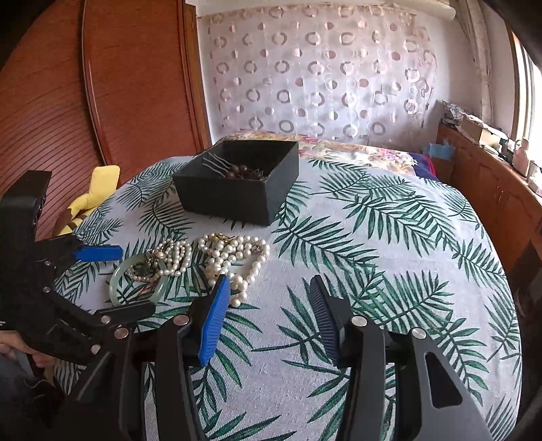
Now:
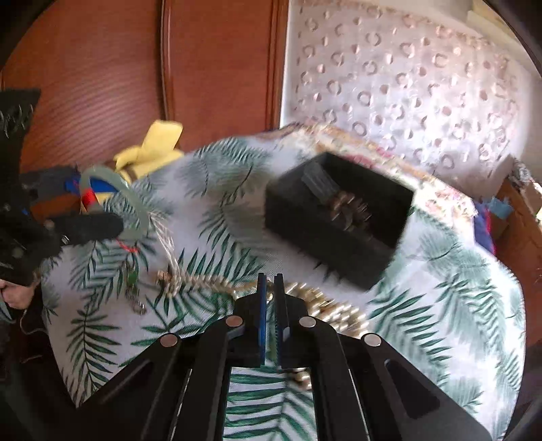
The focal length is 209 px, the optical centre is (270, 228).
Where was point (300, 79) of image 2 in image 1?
[220, 97]
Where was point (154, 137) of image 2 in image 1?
[98, 182]
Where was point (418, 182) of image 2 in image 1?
[348, 153]
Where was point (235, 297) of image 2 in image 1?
[166, 258]
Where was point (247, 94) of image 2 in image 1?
[172, 124]
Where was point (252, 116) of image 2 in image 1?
[181, 144]
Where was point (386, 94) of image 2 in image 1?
[302, 86]
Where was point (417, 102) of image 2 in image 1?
[334, 83]
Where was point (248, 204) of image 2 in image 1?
[172, 200]
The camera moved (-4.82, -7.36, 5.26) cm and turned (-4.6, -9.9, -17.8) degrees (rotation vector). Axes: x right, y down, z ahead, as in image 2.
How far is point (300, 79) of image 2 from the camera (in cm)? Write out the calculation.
In image 1: (220, 97)
Lens distortion: too large to triangulate
Estimated depth ≈ 177.1 cm
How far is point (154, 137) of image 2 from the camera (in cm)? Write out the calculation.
In image 1: (98, 182)
Lens distortion: too large to triangulate
Estimated depth ≈ 49.1 cm
